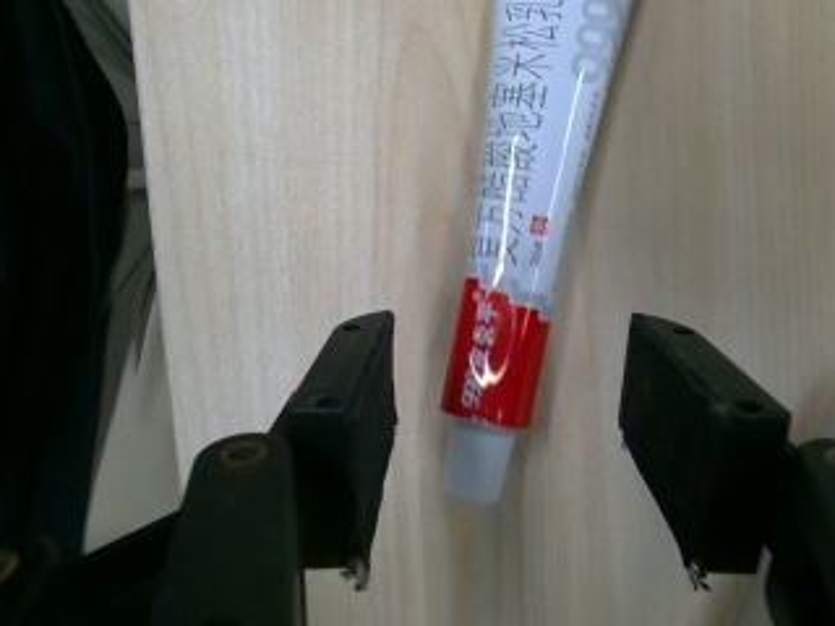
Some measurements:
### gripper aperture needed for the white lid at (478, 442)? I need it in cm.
1.3

